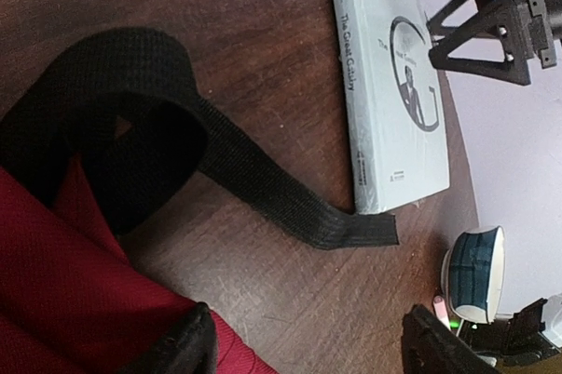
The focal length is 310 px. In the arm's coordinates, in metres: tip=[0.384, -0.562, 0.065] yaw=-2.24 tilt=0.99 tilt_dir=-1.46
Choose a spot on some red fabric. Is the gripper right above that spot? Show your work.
Red fabric: pixel (83, 299)
Spot straight below the gripper: (225, 295)
Gap right in the picture ≈ -0.063 m
Gap up in the picture ≈ 0.005 m
Picture right, in the arm's axes = (cos(yaw), sin(yaw)) = (cos(-2.24), sin(-2.24)) = (-0.620, -0.784)
Picture up, in the arm's axes = (-sin(yaw), cos(yaw)) = (0.784, -0.620)
Move = gap right × picture right + gap up × picture up = -0.063 × (-0.620, -0.784) + 0.005 × (0.784, -0.620) = (0.043, 0.046) m
New position = tip + move = (0.384, -0.562) + (0.043, 0.046) = (0.427, -0.516) m
Distance to move = √(0.043² + 0.046²) = 0.063 m
Lined up (within 0.02 m)? 0.063 ≥ 0.02, so no
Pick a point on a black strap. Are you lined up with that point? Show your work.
Black strap: pixel (234, 160)
Spot straight below the gripper: (225, 295)
Gap right in the picture ≈ -0.002 m
Gap up in the picture ≈ 0.060 m
Picture right, in the arm's axes = (cos(yaw), sin(yaw)) = (cos(-2.24), sin(-2.24)) = (-0.620, -0.784)
Picture up, in the arm's axes = (-sin(yaw), cos(yaw)) = (0.784, -0.620)
Move = gap right × picture right + gap up × picture up = -0.002 × (-0.620, -0.784) + 0.060 × (0.784, -0.620) = (0.048, -0.036) m
New position = tip + move = (0.384, -0.562) + (0.048, -0.036) = (0.432, -0.598) m
Distance to move = √(0.048² + (-0.036)²) = 0.060 m
Lined up (within 0.02 m)? 0.060 ≥ 0.02, so no
